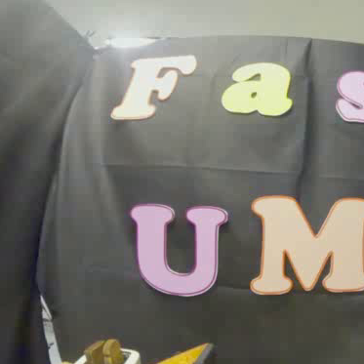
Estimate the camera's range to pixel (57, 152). 1.288 m.
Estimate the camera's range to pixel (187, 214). 1.004 m.
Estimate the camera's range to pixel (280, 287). 0.845 m.
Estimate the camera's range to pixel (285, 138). 1.007 m.
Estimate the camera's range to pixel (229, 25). 2.526 m.
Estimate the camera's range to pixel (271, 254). 0.885 m.
